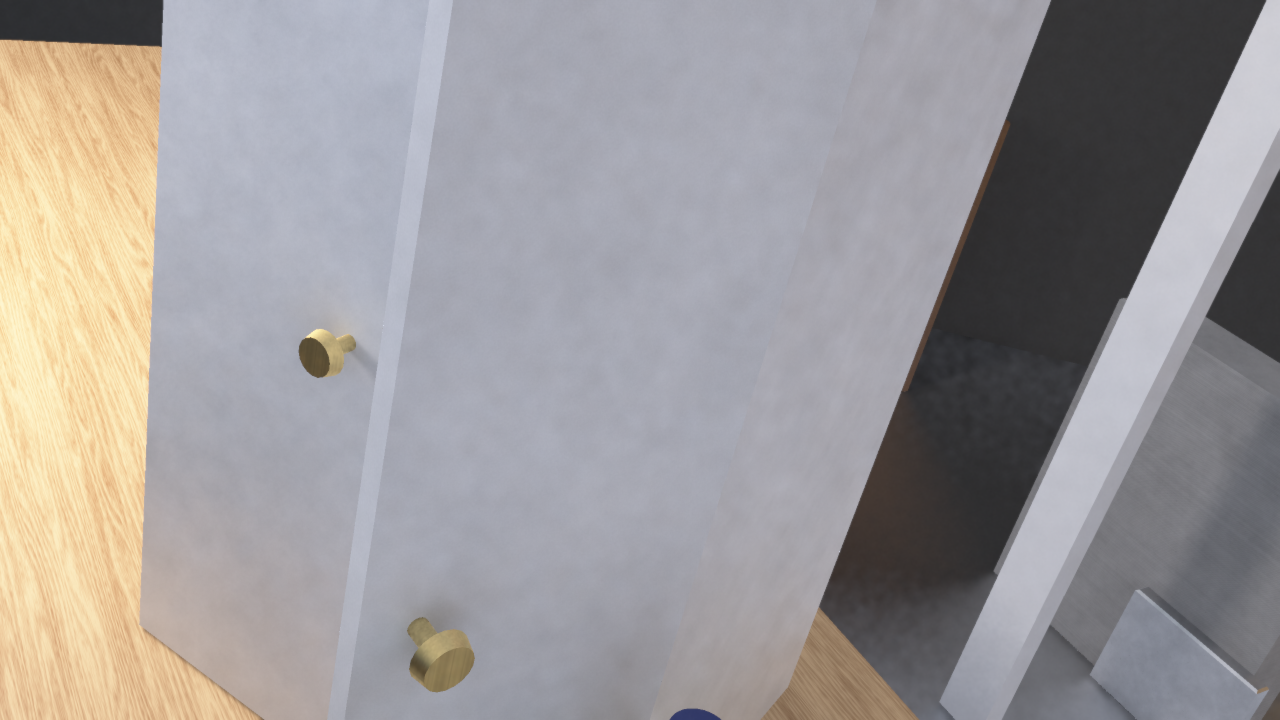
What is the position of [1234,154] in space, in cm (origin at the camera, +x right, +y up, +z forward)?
(74.6, 25.8, 159.4)

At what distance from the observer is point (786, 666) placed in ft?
3.31

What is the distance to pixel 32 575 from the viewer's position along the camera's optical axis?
975 millimetres

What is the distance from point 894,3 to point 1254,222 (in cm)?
300.5

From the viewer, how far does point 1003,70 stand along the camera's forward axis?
29.64 inches

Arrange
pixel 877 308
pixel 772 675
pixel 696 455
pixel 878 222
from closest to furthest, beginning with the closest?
pixel 696 455
pixel 878 222
pixel 877 308
pixel 772 675

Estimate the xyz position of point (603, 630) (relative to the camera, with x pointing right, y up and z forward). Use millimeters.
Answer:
(-18, -135, 633)

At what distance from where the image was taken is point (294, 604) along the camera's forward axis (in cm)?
83.9

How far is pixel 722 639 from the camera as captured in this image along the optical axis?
2.588 feet

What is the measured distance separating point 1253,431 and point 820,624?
1185 mm

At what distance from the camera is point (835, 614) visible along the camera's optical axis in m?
2.26

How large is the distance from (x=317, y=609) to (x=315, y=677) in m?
0.06

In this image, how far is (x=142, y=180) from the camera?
1584 millimetres

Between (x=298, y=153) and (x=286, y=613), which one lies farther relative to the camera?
(x=286, y=613)

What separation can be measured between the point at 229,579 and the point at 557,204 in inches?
20.42

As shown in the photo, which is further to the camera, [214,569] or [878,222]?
[214,569]

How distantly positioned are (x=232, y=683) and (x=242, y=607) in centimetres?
7.4

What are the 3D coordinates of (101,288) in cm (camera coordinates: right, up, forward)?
(-57.1, 7.6, 134.8)

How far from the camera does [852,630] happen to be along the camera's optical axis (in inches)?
87.98

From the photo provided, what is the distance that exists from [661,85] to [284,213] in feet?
1.09

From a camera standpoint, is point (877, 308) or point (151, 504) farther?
point (151, 504)

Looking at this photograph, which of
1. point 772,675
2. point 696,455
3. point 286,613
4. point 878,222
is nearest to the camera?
point 696,455

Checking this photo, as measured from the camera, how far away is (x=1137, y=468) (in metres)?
2.18
